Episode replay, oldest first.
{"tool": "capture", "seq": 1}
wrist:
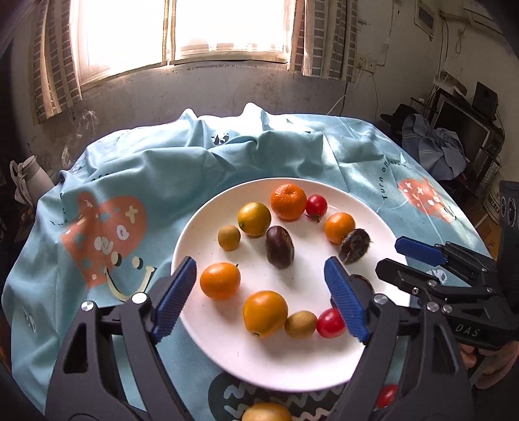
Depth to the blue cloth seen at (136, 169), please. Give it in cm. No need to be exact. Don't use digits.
twenty-two centimetres
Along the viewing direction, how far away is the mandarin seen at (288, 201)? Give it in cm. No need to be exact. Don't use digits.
twenty-four centimetres
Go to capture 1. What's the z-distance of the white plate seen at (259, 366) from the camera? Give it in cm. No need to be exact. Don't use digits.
twelve centimetres
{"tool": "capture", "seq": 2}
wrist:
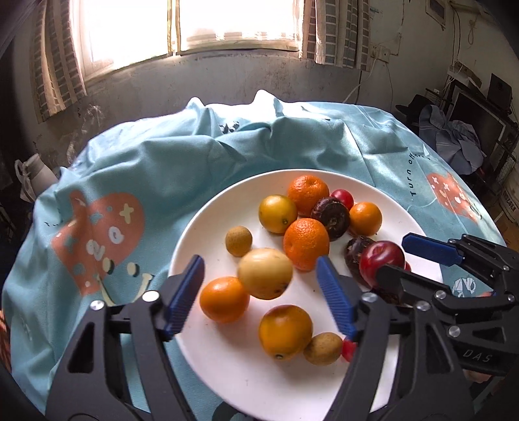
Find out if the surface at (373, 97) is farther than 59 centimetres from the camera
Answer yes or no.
yes
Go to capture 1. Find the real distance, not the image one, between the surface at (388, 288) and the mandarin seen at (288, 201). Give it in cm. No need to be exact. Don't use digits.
sixteen centimetres
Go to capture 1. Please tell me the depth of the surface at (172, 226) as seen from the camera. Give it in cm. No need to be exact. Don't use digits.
twenty-four centimetres
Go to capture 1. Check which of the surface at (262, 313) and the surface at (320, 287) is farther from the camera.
the surface at (320, 287)
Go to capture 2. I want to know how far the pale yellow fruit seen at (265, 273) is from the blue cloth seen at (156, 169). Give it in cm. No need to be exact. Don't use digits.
eighteen centimetres
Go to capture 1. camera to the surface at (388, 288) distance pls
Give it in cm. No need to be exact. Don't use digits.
seventeen centimetres
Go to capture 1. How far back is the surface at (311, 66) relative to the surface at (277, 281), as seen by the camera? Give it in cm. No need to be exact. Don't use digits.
forty-three centimetres
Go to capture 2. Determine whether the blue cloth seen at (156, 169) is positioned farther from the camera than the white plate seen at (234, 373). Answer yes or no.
yes
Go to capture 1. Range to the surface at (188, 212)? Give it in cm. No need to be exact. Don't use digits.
twenty-six centimetres
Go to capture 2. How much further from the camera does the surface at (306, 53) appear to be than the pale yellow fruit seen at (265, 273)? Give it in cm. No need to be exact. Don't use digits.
fifty-two centimetres
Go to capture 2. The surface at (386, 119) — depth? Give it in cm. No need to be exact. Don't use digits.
forty-two centimetres
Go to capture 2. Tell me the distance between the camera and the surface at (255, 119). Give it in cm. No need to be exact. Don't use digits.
thirty-seven centimetres
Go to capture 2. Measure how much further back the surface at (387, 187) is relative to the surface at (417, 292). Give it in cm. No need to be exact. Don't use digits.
eighteen centimetres
